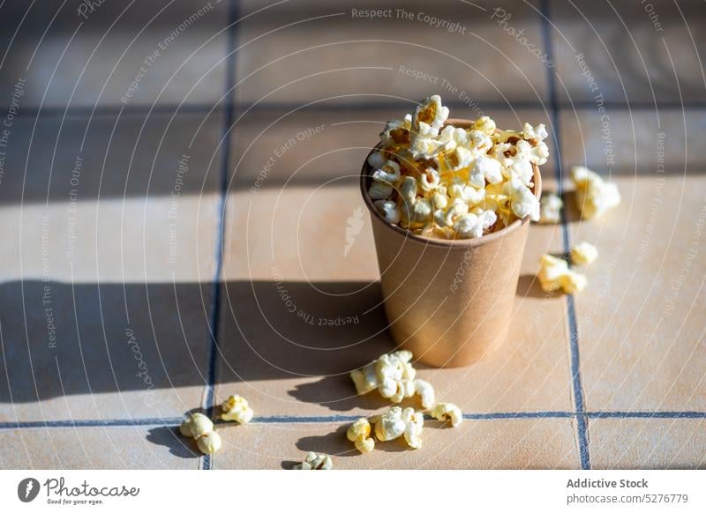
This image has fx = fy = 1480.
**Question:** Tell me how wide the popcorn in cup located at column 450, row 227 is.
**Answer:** About 7.6 centimetres

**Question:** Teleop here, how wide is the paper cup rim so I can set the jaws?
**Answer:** About 8.0 centimetres

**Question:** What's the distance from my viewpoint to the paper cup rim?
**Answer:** About 71.4 centimetres

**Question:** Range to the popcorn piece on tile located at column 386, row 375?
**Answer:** About 77.6 centimetres

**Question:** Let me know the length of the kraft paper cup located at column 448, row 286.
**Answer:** About 12.0 centimetres

